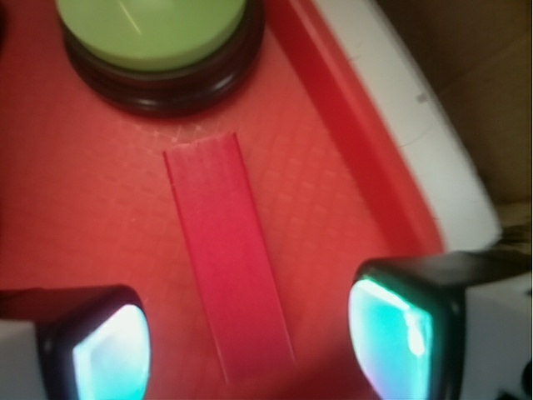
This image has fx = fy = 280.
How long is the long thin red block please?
The longest side of the long thin red block is approximately 0.092 m.
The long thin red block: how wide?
The breadth of the long thin red block is about 0.029 m.
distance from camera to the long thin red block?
From the lens, the long thin red block is about 0.103 m away.
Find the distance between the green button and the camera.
The green button sits 0.093 m from the camera.
